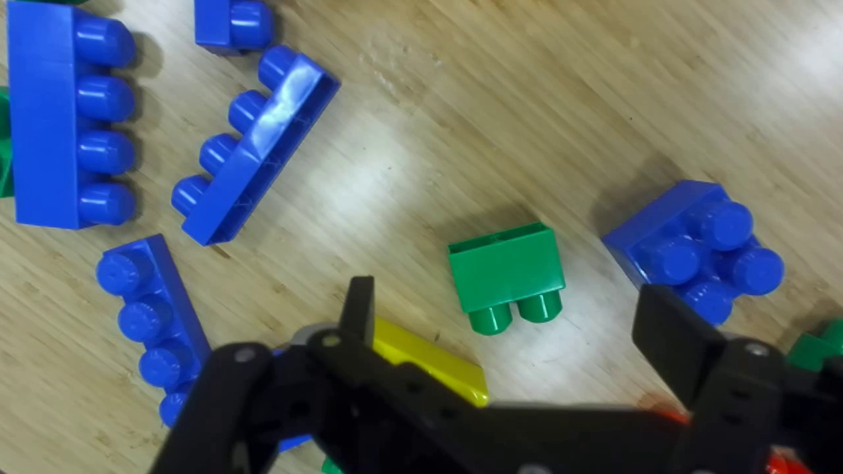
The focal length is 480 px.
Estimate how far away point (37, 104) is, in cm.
28.4
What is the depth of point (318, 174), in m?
0.316
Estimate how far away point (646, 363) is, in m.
0.336
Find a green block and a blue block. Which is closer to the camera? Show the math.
Green block: pixel (504, 262), depth ≈ 28.9 cm
Blue block: pixel (686, 245), depth ≈ 25.5 cm
Compare the depths: 25.5 < 28.9
Answer: blue block
